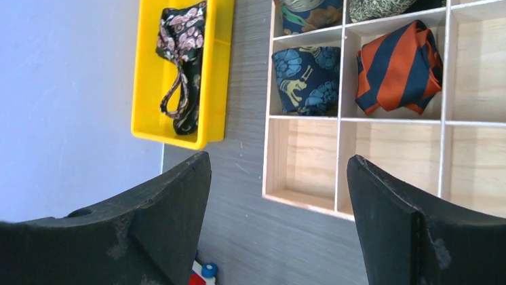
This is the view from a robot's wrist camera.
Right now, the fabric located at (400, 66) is 198 millimetres from the gripper tips.
